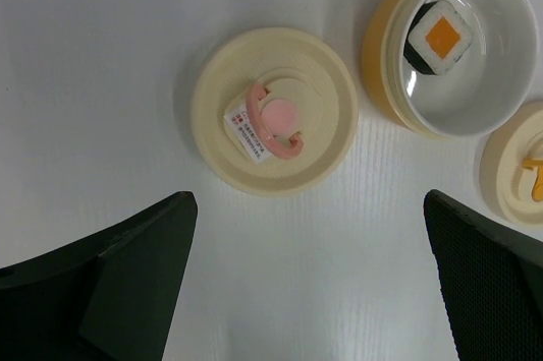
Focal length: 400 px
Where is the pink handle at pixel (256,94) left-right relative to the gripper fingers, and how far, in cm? Seen from the wrist camera, the pink handle at pixel (256,94) is offset from the fingertips by 3.2 centimetres to the left.
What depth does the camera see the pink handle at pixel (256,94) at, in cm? The distance from the camera to the pink handle at pixel (256,94) is 25.1 centimetres.
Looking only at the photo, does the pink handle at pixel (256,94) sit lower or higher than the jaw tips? In the photo, the pink handle at pixel (256,94) appears higher than the jaw tips.
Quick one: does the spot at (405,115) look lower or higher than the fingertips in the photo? The spot at (405,115) is higher in the photo.
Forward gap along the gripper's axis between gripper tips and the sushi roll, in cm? Projected onto the approach axis, the distance from the fingertips to the sushi roll comes to 15.1 centimetres.
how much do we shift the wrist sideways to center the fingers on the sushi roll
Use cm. Centering the tool tip on the sushi roll calls for a sideways translation of 8.9 centimetres to the right.
